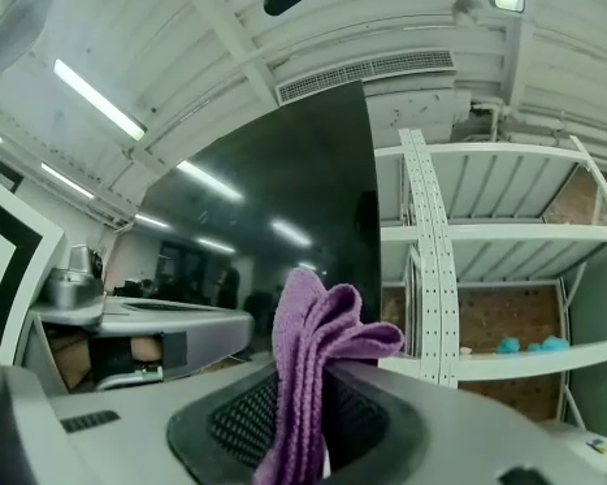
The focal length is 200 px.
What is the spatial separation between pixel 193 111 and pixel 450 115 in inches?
87.92

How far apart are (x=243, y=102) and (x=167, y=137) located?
110.6 centimetres

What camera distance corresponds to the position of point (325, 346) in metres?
0.09

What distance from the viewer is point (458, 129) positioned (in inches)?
44.91

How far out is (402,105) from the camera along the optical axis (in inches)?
45.52

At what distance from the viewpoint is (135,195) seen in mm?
2954

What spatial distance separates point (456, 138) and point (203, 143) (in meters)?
2.46

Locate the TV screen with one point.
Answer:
(267, 222)

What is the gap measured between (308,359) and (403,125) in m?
1.66

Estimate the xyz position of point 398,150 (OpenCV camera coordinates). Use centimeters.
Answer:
(36.9, -36.9, 70.5)

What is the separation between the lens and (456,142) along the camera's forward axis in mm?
1229

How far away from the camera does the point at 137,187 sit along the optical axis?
274.9 centimetres

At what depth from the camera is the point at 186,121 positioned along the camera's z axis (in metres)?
1.76

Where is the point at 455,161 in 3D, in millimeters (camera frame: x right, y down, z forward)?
(628, -351, 682)

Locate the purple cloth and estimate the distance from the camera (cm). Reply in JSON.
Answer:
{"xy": [306, 364], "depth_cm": 8.1}

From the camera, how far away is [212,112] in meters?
1.68
